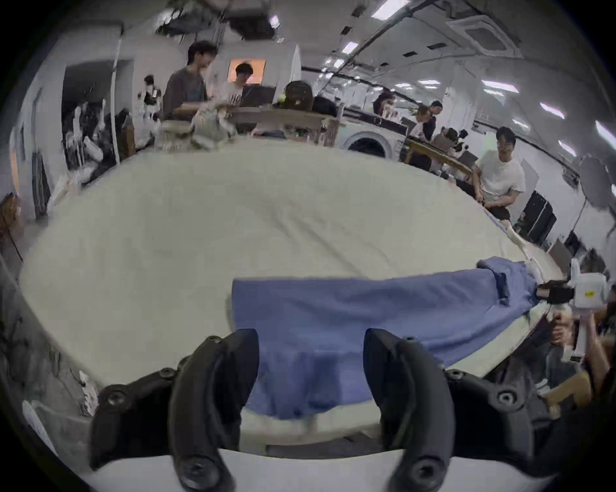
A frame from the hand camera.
Is pixel (373, 163) in front of pixel (168, 180), as seen from the camera?
nope
What is the distance between the camera and pixel (200, 105) in meters?
0.978
Tell me if pixel (306, 101) is beyond 0.8 m from the camera.
yep
Does pixel (319, 98) appear deeper in the image than pixel (399, 254)?
yep
Tell me the distance from the camera to pixel (198, 239). Give it in meters.
0.237
